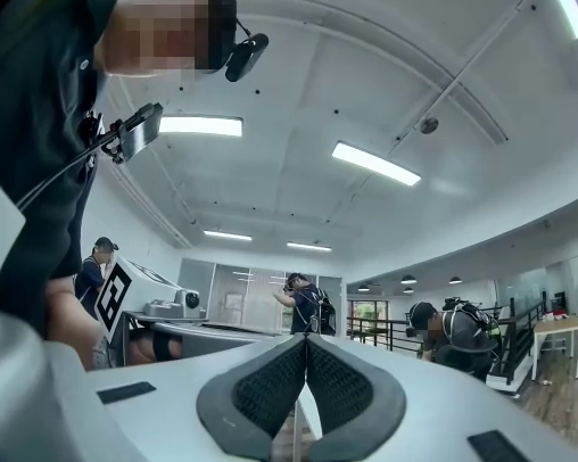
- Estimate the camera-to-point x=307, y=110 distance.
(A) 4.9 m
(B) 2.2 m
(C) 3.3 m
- (B)
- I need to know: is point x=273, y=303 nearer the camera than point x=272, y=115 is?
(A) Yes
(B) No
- (B)
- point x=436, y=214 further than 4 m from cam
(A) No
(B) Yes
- (A)
